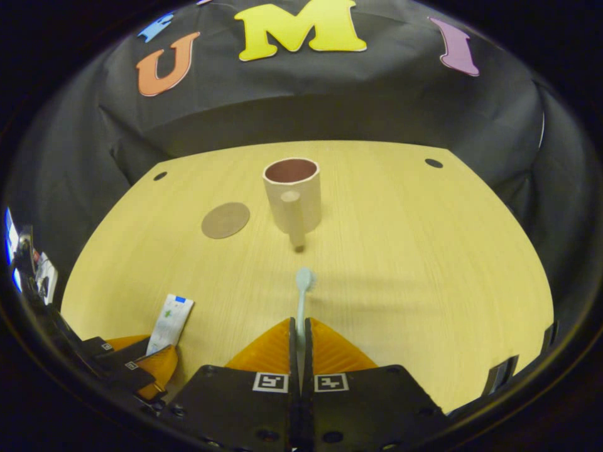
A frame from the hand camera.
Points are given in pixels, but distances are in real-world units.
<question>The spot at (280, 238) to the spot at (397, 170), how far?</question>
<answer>about 33.3 cm</answer>
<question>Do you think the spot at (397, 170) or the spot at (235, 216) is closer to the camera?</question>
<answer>the spot at (235, 216)</answer>
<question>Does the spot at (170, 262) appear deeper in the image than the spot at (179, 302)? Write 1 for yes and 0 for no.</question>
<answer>1</answer>
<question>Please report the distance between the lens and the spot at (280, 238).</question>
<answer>about 29.4 cm</answer>
